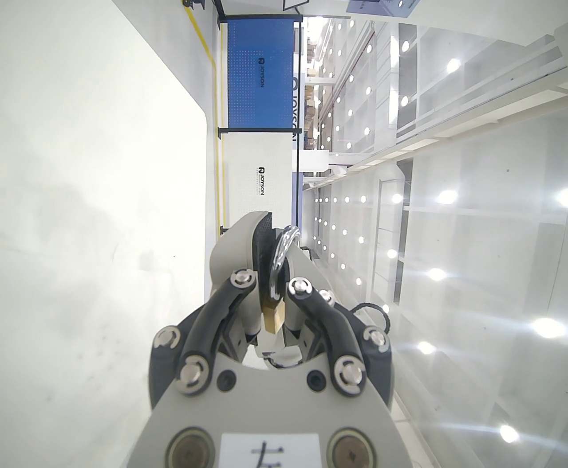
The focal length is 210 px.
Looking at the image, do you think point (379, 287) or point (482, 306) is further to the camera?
point (379, 287)

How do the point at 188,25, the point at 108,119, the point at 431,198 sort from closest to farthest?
the point at 108,119, the point at 188,25, the point at 431,198

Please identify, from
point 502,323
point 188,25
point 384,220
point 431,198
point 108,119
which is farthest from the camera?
point 384,220

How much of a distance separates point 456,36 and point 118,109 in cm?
685.4

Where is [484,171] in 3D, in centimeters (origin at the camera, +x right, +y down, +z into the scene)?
(440.8, -132.0, 421.3)

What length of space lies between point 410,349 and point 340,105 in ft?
29.66

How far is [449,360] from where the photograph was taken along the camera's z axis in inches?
203.11

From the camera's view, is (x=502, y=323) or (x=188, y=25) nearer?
(x=188, y=25)

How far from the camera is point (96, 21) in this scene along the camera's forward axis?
0.615 ft

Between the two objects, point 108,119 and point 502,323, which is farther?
point 502,323

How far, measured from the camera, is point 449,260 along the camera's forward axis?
5.09m

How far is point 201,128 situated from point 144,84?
0.24 metres

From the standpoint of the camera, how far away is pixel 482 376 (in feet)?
14.41

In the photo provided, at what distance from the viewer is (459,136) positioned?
4.66 meters

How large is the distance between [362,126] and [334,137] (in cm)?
146.4

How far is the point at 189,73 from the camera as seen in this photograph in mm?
1763

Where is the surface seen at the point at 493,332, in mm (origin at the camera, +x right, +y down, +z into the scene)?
(4685, 2127, 4205)

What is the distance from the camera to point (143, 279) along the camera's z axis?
317mm

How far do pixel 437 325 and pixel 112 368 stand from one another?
726.1cm

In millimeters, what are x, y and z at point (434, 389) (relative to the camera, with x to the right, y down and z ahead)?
(4429, 4375, 5574)

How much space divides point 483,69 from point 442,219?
3.23 metres

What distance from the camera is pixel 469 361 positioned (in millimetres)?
4676

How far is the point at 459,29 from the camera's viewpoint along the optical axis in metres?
2.42
